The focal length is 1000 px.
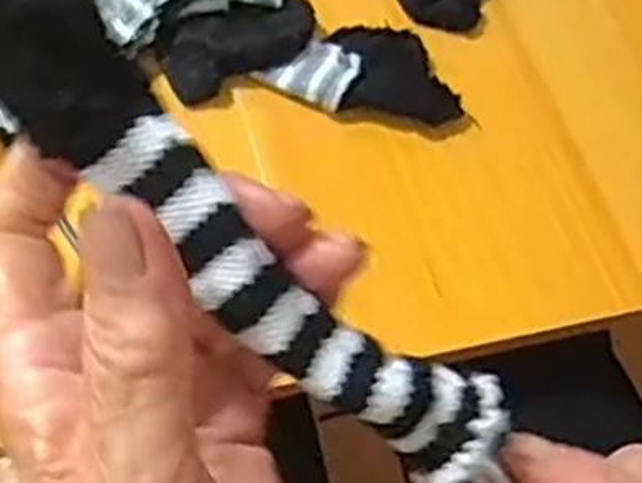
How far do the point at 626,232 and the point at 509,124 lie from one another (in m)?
0.082

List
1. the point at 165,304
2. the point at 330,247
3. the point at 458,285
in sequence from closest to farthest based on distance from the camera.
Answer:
the point at 165,304
the point at 330,247
the point at 458,285

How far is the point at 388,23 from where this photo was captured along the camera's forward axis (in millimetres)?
551

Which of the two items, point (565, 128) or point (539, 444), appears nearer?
point (539, 444)

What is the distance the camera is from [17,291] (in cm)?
22.2

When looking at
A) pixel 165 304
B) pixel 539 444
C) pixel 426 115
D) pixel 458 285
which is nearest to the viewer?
pixel 165 304

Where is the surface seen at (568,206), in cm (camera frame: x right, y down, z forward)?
(12.1, -1.7, 50.6)

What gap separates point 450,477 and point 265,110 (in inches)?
12.22

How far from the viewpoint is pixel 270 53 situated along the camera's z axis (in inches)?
20.55

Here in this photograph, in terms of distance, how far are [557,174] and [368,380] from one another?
1.034ft

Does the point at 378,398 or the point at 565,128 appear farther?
the point at 565,128

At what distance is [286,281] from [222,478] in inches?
2.18

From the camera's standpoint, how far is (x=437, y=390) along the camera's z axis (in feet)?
0.771

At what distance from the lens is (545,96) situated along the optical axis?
1.783ft

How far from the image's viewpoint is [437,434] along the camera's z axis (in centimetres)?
23.6

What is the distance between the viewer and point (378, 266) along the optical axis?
1.588ft

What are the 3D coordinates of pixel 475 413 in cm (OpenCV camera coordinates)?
(3.6, 4.0, 23.6)

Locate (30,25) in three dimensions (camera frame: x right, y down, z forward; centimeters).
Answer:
(-5.9, -4.4, 19.9)

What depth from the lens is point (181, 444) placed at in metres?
0.189

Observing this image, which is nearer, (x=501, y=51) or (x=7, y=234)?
(x=7, y=234)

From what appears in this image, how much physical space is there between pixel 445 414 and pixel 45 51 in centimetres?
12.1

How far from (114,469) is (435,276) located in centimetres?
30.8

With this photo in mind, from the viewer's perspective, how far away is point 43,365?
0.700ft
